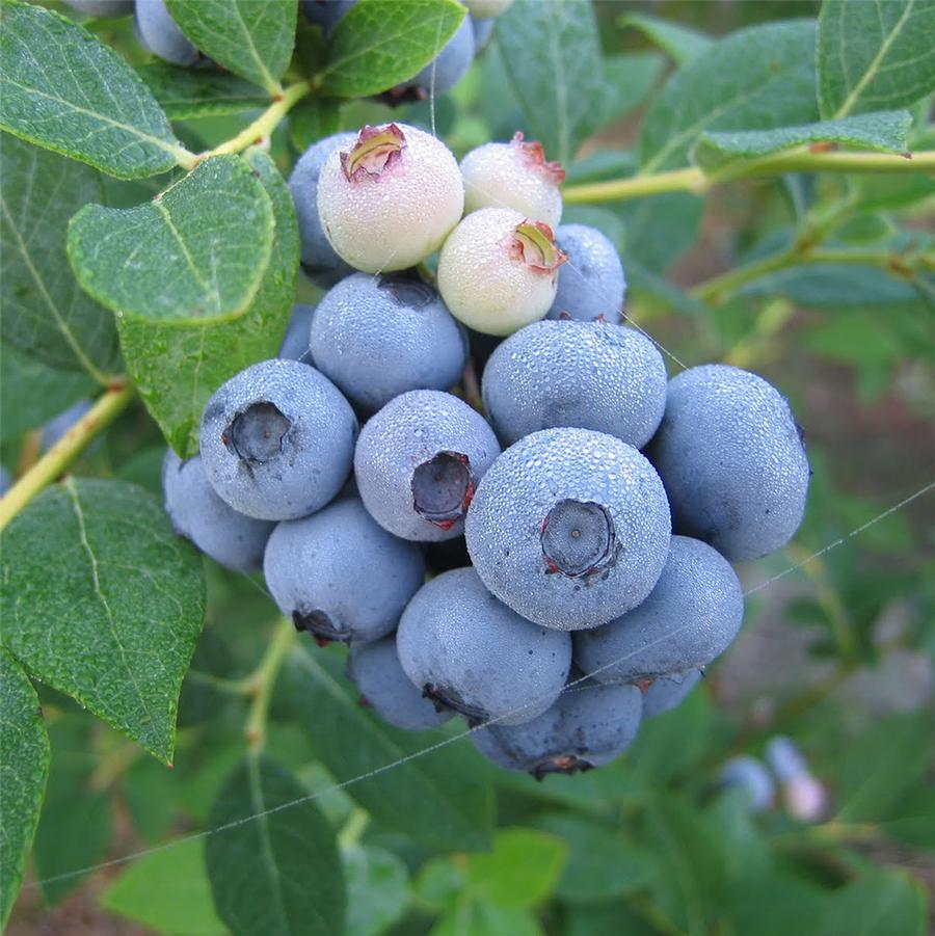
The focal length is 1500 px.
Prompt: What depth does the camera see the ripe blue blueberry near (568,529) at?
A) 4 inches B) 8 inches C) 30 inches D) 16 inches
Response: A

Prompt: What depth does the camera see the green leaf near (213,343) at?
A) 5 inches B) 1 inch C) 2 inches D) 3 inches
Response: A

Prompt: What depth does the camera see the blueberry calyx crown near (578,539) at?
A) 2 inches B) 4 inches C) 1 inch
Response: B

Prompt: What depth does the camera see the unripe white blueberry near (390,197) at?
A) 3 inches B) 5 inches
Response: B

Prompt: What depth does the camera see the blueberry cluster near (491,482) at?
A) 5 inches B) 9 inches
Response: A

